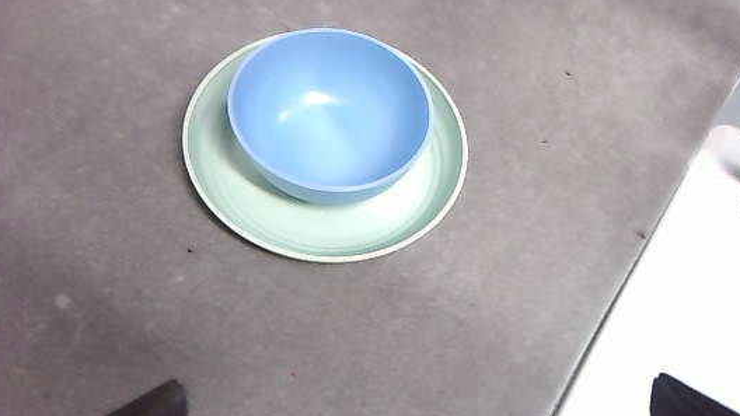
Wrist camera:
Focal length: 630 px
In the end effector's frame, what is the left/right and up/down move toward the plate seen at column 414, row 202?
Move the gripper 0.6 cm to the left and 6.5 cm down.
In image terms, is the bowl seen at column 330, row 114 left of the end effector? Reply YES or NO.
YES
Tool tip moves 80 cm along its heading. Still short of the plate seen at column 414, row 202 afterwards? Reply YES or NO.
NO
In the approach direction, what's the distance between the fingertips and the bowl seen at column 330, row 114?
38.7 cm more.
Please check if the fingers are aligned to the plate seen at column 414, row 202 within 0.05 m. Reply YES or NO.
NO
